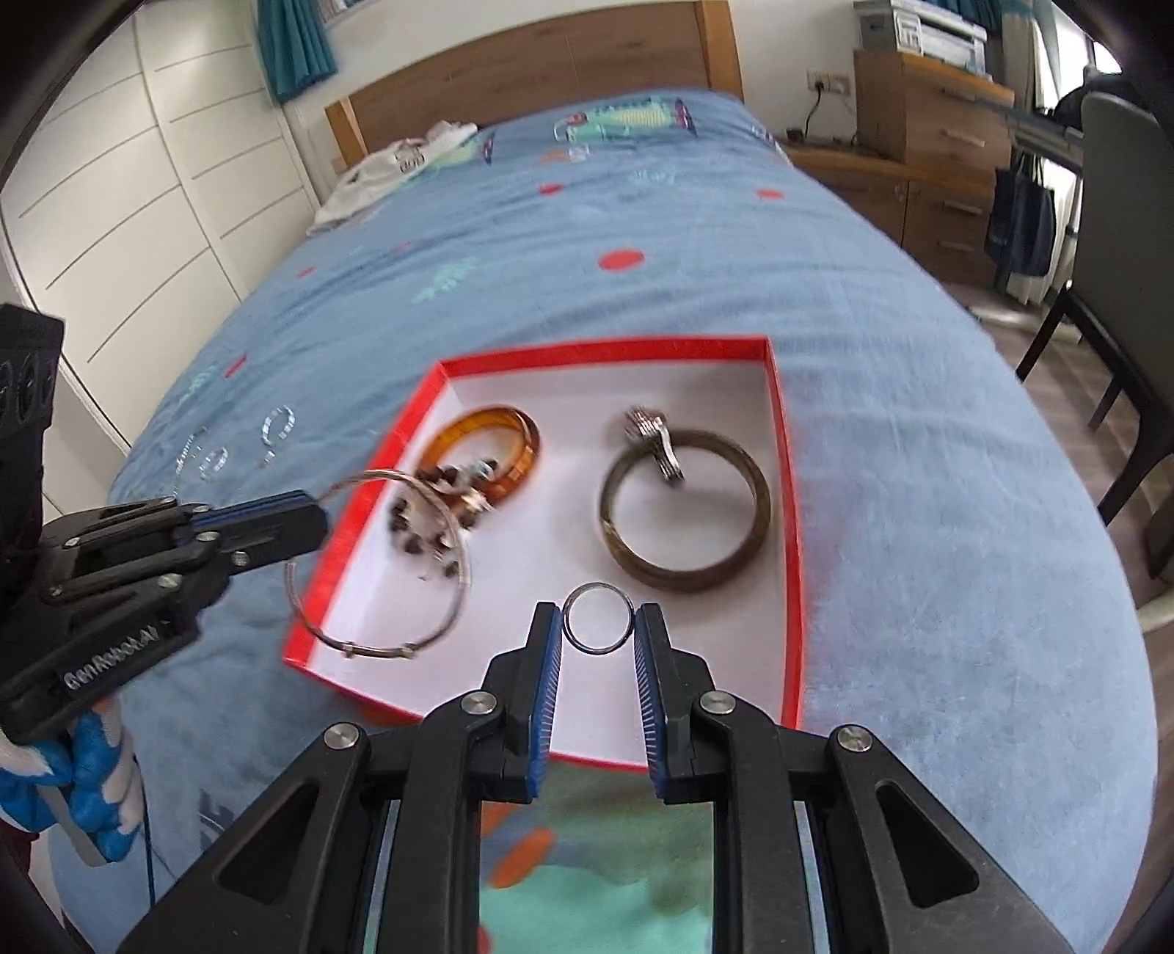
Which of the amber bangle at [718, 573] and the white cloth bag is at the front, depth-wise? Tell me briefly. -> Going with the amber bangle.
